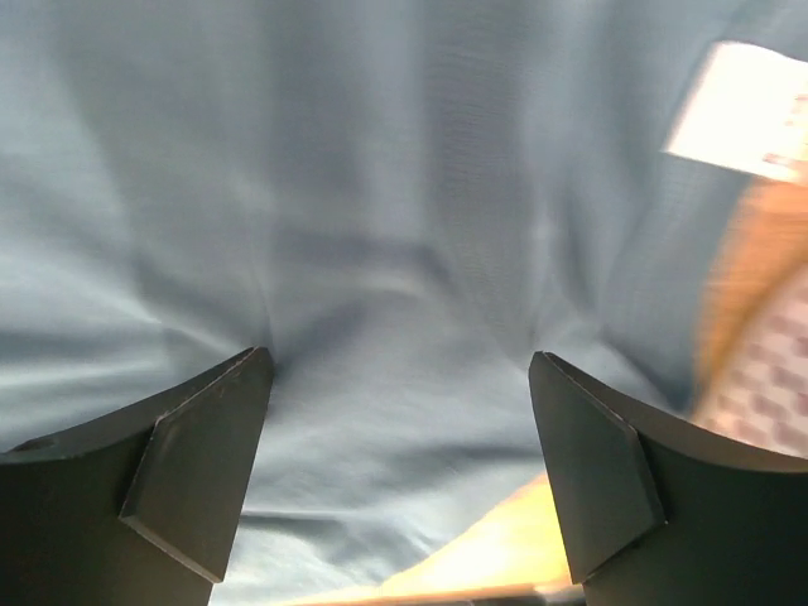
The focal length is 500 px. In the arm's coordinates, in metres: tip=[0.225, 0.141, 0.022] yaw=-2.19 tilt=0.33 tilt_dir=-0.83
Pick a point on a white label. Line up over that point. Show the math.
White label: at (745, 114)
Spot straight below the gripper: (394, 336)
Gap right in the picture ≈ 0.093 m
Gap up in the picture ≈ 0.069 m
Picture right, in the arm's axes = (cos(yaw), sin(yaw)) = (cos(-2.19), sin(-2.19)) = (-0.580, -0.814)
Picture up, in the arm's axes = (-sin(yaw), cos(yaw)) = (0.814, -0.580)
Move = gap right × picture right + gap up × picture up = 0.093 × (-0.580, -0.814) + 0.069 × (0.814, -0.580) = (0.002, -0.116) m
Target = tip + move = (0.225, 0.141) + (0.002, -0.116) = (0.227, 0.025) m
Distance to move = √(0.002² + (-0.116)²) = 0.116 m
Already lined up (within 0.02 m)? 0.116 ≥ 0.02, so no
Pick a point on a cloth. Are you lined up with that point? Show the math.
Cloth: at (379, 190)
Spot straight below the gripper: (394, 336)
Gap right in the picture ≈ -0.004 m
Gap up in the picture ≈ 0.050 m
Picture right, in the arm's axes = (cos(yaw), sin(yaw)) = (cos(-2.19), sin(-2.19)) = (-0.580, -0.814)
Picture up, in the arm's axes = (-sin(yaw), cos(yaw)) = (0.814, -0.580)
Move = gap right × picture right + gap up × picture up = -0.004 × (-0.580, -0.814) + 0.050 × (0.814, -0.580) = (0.043, -0.026) m
Target = tip + move = (0.225, 0.141) + (0.043, -0.026) = (0.268, 0.115) m
Distance to move = √(0.043² + (-0.026)²) = 0.050 m
Lined up (within 0.02 m)? 0.050 ≥ 0.02, so no
